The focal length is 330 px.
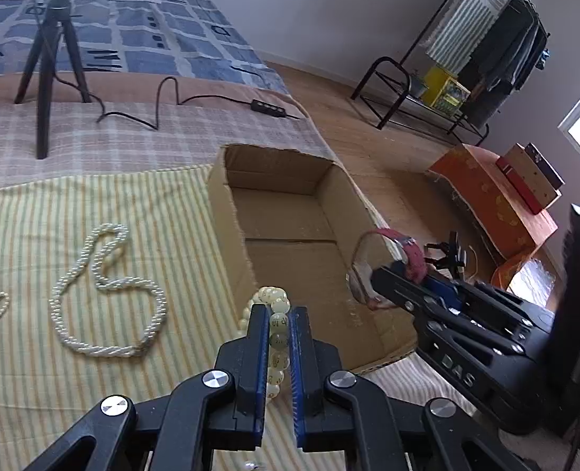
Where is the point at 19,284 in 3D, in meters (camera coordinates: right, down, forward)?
(-0.227, 0.042, 0.202)

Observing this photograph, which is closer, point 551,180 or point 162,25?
point 162,25

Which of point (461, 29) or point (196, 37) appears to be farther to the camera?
point (461, 29)

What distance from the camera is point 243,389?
2.95 inches

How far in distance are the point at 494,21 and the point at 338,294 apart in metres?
2.296

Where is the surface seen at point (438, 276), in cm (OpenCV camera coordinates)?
(10.5, 2.9, 21.3)

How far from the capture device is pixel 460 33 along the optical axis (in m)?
1.516

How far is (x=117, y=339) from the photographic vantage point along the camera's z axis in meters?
0.226

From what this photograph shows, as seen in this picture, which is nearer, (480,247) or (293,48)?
(480,247)

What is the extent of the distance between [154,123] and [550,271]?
2971 millimetres

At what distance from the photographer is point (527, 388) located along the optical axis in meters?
0.105

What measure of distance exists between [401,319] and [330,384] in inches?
11.10

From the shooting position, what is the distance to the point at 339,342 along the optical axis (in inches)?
12.64

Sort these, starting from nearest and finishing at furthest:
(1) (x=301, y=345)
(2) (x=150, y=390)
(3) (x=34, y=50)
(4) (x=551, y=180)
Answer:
(1) (x=301, y=345) < (2) (x=150, y=390) < (3) (x=34, y=50) < (4) (x=551, y=180)

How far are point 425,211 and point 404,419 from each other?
1481 millimetres

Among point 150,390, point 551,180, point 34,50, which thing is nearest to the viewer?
point 150,390

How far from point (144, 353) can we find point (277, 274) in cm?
16.0

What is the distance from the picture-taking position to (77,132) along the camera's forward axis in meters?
0.332

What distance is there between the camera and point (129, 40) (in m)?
0.576

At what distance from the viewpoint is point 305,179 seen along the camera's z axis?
1.407 feet

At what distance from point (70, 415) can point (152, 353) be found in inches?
3.47

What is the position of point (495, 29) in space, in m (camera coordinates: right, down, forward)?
(1.393, -1.368, 1.529)

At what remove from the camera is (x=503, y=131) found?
8.393 feet
